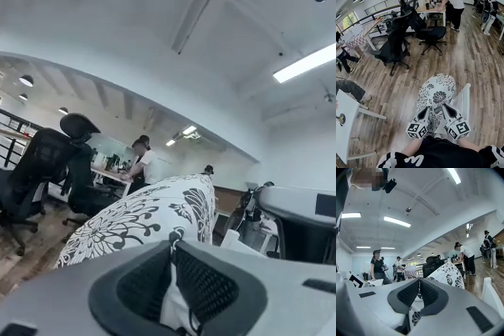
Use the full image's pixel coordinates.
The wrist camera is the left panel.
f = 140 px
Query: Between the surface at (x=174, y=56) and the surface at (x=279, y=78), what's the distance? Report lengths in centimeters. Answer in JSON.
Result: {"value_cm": 189.7}
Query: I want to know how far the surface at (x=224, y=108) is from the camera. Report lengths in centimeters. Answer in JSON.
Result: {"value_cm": 267.8}
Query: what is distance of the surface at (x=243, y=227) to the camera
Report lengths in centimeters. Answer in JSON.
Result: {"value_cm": 219.2}
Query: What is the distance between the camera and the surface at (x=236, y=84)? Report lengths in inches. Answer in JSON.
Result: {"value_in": 105.1}
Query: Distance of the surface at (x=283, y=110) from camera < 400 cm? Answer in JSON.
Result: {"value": true}
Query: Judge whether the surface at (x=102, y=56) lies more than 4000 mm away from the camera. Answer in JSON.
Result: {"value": false}
